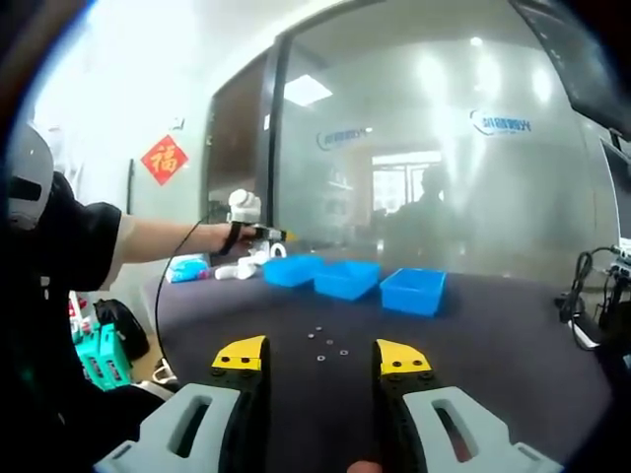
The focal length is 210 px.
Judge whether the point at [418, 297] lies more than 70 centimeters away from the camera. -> Nope
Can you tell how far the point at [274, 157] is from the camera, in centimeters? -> 100.7 centimeters, roughly.
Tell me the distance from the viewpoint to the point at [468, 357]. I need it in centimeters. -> It's about 20.0 centimeters away.
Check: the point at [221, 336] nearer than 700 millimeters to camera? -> Yep
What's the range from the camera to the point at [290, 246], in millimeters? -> I'd say 1026 millimeters.
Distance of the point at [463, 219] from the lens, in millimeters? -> Roughly 572 millimeters from the viewpoint.
